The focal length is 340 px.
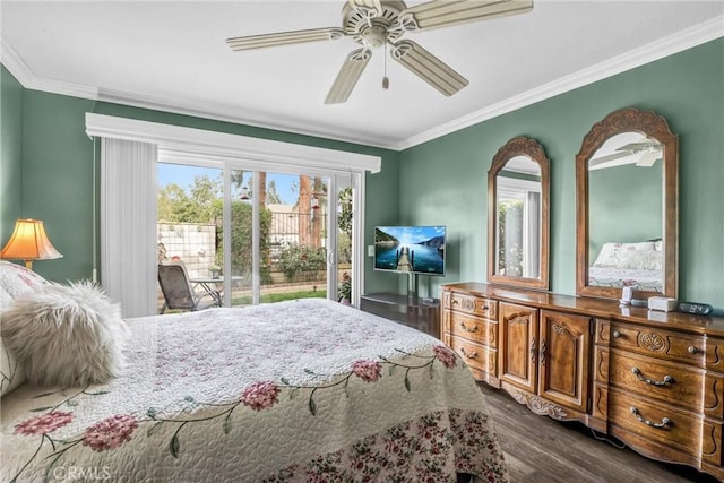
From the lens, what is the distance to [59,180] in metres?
2.87

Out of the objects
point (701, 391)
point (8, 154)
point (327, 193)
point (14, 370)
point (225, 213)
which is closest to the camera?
point (14, 370)

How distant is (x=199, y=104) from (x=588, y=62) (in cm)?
328

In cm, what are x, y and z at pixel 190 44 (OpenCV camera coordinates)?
(-114, -131, 225)

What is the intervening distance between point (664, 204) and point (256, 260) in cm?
351

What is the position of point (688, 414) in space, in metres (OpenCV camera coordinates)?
(1.68, 0.89, 1.75)

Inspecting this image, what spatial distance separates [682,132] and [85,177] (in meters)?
4.53

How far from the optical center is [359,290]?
438cm

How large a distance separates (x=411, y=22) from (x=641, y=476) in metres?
2.61

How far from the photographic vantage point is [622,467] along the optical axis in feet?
6.20

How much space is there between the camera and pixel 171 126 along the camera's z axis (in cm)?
309

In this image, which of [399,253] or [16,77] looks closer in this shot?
[16,77]

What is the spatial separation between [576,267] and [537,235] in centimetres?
42

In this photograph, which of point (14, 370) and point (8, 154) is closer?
point (14, 370)

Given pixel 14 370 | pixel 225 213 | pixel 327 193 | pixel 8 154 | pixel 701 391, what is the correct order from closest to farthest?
pixel 14 370 → pixel 701 391 → pixel 8 154 → pixel 225 213 → pixel 327 193

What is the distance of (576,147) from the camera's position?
8.93 ft

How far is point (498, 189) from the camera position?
132 inches

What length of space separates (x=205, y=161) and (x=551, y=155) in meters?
3.33

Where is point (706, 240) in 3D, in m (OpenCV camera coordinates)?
(2.08, -0.01, 2.06)

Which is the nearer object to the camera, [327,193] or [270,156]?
[270,156]

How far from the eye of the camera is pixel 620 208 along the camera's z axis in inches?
95.7

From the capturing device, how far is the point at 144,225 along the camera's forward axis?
315cm

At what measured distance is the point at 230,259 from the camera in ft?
11.8
